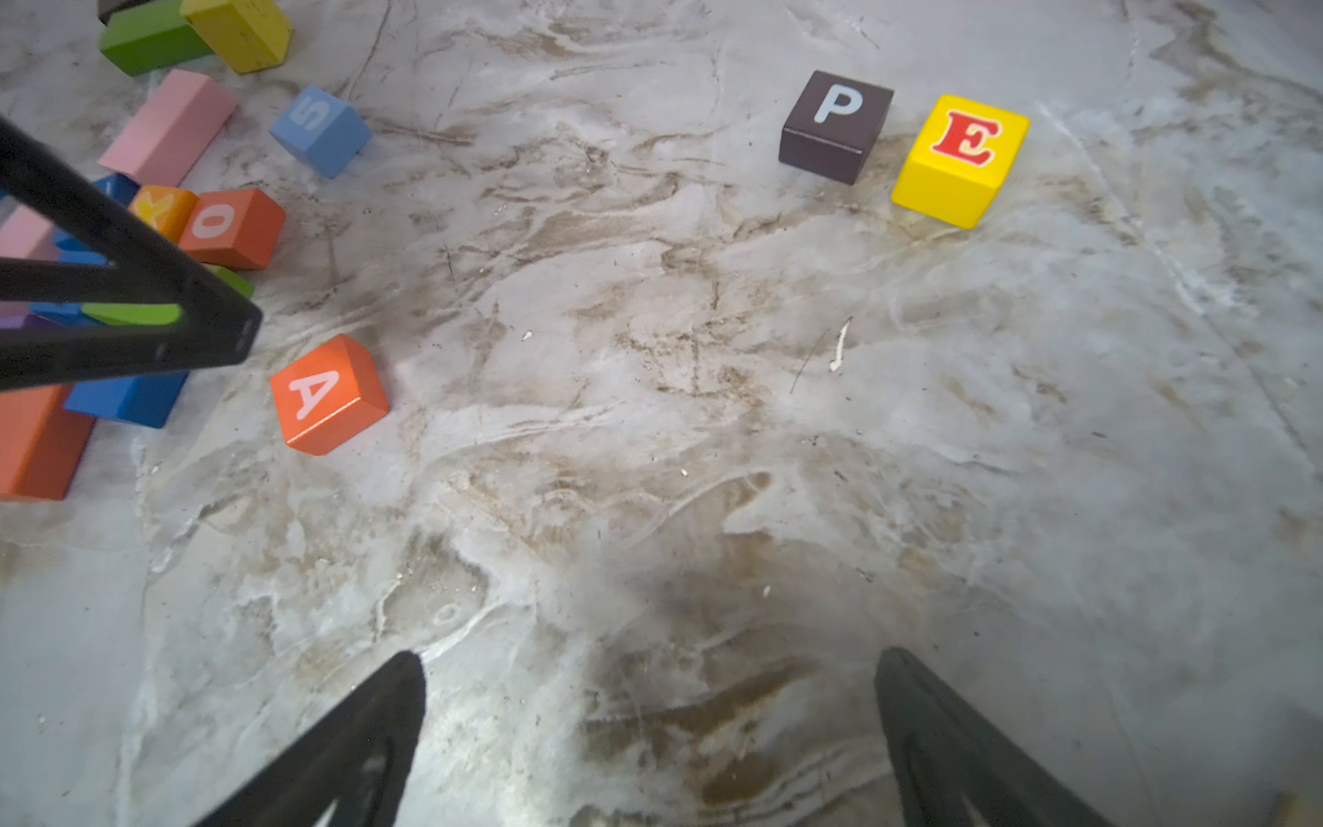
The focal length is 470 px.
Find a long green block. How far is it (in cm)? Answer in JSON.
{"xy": [149, 38], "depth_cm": 25.4}
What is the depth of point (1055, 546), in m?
0.127
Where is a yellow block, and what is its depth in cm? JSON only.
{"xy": [971, 136], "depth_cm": 14.8}
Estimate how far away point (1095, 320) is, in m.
0.144
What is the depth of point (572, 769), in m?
0.128
